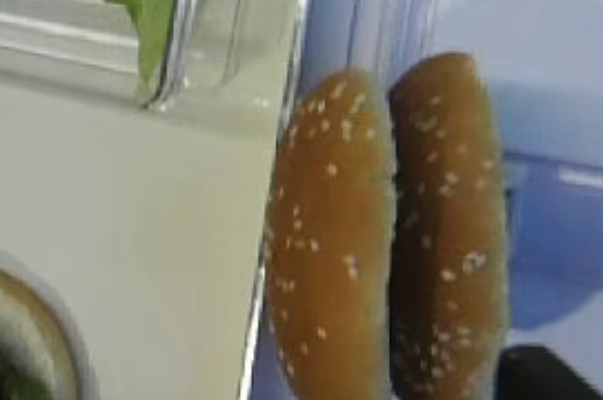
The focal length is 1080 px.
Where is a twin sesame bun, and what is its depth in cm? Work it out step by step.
Location: (366, 332)
Edges: (266, 258), (506, 246)
Size in the image = √((506 − 266)² + (258 − 246)²) = 240 px
True size ≈ 5.1 cm
Distance from the camera = focal length × true size ÷ size in the image = 1080 × 5.1 ÷ 240 = 22.9 cm
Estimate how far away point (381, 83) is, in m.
0.32
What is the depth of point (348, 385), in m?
0.22
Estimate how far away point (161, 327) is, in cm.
34.9
